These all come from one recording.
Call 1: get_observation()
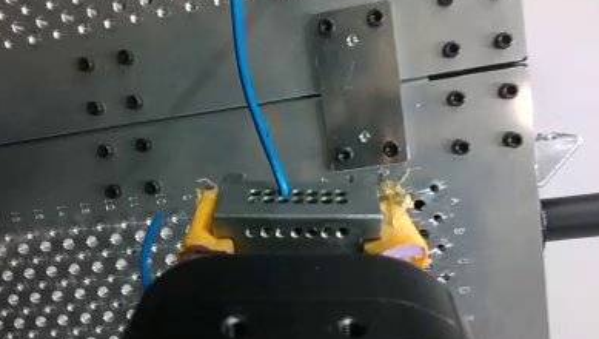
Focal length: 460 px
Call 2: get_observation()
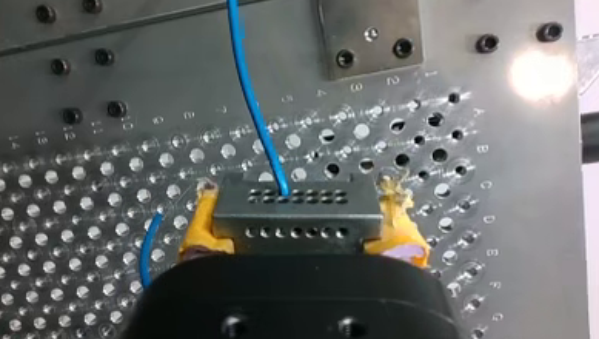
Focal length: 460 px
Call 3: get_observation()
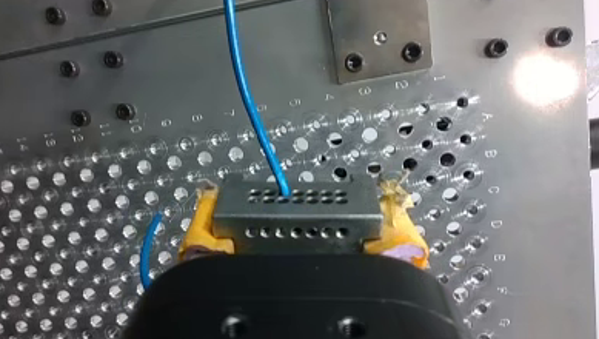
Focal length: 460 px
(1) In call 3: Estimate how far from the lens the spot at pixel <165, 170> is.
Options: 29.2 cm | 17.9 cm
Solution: 29.2 cm
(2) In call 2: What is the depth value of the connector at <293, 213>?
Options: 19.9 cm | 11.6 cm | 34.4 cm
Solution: 11.6 cm
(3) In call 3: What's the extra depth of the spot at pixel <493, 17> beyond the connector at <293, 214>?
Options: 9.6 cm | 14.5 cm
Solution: 14.5 cm
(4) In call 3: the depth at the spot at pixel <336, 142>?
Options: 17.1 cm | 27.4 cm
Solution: 27.4 cm
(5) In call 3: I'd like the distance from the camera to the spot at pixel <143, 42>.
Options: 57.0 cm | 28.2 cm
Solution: 28.2 cm
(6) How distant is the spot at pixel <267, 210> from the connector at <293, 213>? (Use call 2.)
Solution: 0.7 cm.
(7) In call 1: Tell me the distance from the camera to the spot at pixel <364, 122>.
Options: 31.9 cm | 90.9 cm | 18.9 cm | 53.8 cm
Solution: 31.9 cm
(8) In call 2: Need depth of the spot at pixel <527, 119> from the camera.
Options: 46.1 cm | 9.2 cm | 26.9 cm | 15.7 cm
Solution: 26.9 cm
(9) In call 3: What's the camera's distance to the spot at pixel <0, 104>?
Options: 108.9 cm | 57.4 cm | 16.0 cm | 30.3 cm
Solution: 30.3 cm
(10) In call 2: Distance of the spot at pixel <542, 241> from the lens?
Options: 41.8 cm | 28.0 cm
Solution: 28.0 cm
